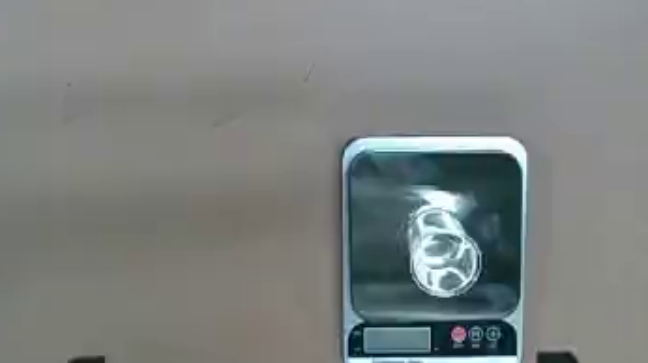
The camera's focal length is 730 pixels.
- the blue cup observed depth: Can't see any blue cup
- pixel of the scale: [435, 343]
